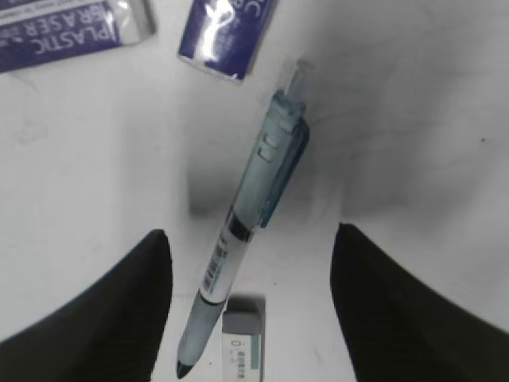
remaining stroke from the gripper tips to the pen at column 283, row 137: 0.012 m
